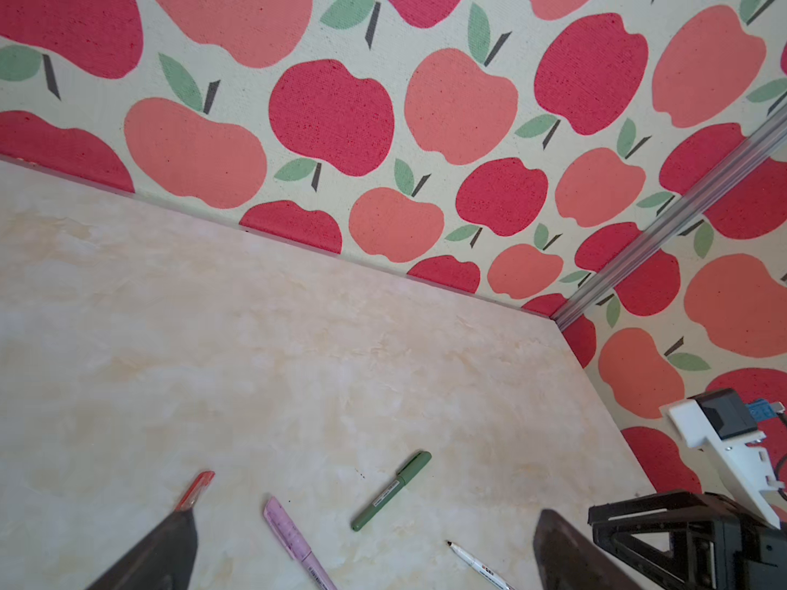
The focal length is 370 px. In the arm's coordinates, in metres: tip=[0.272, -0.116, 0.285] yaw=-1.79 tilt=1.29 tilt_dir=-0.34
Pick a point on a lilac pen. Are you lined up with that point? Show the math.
Lilac pen: pixel (313, 569)
Going straight down, the gripper lands: below the image
Gap right in the image: about 0.075 m
Gap up in the image: about 0.057 m
Image right, in the arm's axes = (cos(yaw), sin(yaw)) = (cos(-1.79), sin(-1.79)) = (-0.217, -0.976)
Image up, in the arm's axes = (-sin(yaw), cos(yaw)) = (0.976, -0.217)
Move = gap right * image right + gap up * image up = 0.075 * (-0.217, -0.976) + 0.057 * (0.976, -0.217) = (0.039, -0.086) m
New position = tip + move = (0.272, -0.116) + (0.039, -0.086) = (0.311, -0.202) m
Length of the move = sqrt(0.039^2 + (-0.086)^2) = 0.094 m
Lined up (within 0.02 m)? 0.094 >= 0.02, so no
